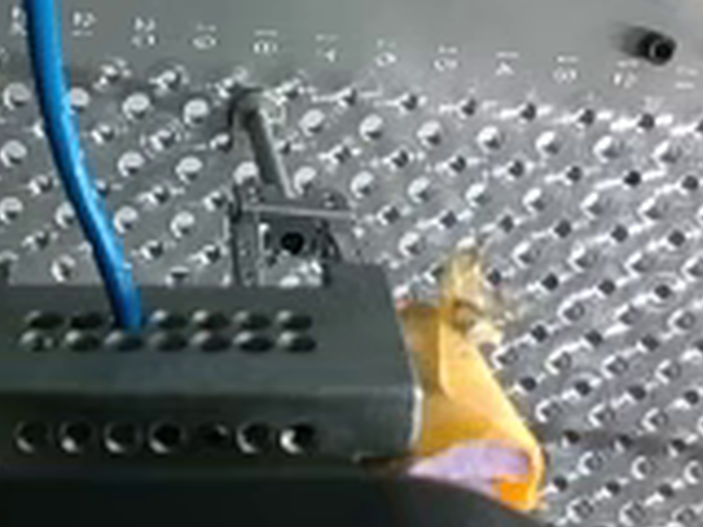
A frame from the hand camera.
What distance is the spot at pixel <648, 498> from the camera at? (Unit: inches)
approx. 20.4 inches
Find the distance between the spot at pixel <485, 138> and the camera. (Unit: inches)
approx. 18.1 inches
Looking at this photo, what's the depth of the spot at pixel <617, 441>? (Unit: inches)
approx. 20.0 inches
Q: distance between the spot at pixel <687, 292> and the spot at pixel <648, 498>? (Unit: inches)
approx. 3.3 inches
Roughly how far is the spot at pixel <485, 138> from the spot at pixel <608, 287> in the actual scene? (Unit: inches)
approx. 2.9 inches
